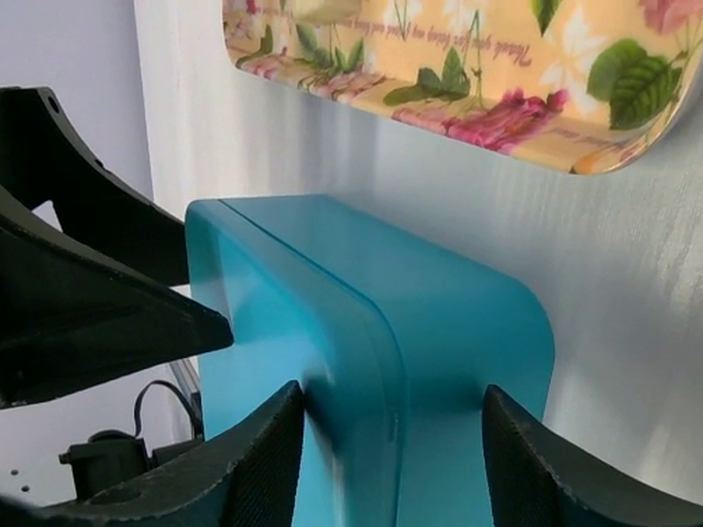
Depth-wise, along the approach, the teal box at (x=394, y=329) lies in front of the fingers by 0.7 centimetres.
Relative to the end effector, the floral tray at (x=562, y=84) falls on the right.
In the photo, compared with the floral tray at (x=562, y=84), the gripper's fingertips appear lower.
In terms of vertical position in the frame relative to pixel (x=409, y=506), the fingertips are further up.
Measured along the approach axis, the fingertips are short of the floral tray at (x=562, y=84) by 5.7 centimetres.
